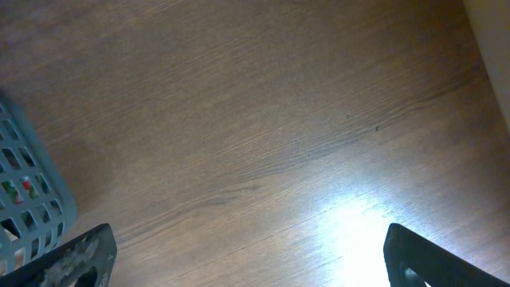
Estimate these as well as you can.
In 3D, how far are the fingertips from the large dark grey plastic basket at 50,207?
(a) 156 mm (b) 321 mm

b

